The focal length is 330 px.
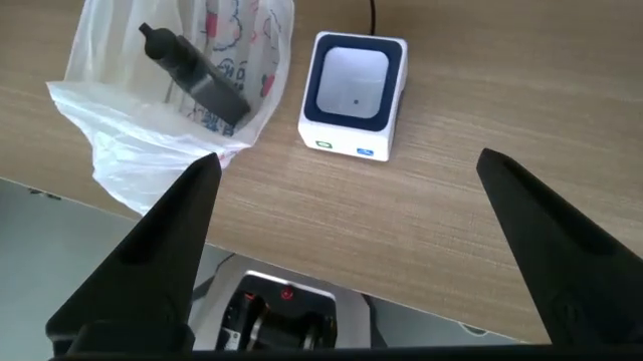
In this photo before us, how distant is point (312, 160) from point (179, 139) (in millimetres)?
144

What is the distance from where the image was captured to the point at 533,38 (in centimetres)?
36.1

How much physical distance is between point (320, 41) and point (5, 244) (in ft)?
5.573

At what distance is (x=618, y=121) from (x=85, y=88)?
545 millimetres

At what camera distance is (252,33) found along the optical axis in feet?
1.398

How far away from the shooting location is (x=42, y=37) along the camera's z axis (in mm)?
499

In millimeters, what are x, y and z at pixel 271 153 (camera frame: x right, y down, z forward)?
(-59, -31, 394)

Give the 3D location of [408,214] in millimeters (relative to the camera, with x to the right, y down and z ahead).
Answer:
(93, 37, 351)

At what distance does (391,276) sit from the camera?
34.3 centimetres

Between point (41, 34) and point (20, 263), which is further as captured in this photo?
point (20, 263)

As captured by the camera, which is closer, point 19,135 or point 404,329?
point 19,135

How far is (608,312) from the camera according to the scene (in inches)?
2.62

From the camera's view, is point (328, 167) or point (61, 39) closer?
point (328, 167)

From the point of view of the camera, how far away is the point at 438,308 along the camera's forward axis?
1.080ft

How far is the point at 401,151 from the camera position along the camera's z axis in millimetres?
365

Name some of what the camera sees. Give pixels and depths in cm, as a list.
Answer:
- bag (132, 150): 32.4 cm
- scanner (351, 85): 32.5 cm
- bottle (196, 73): 31.4 cm

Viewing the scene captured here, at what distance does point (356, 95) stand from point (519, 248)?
0.249 meters

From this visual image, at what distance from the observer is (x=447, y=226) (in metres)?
0.342
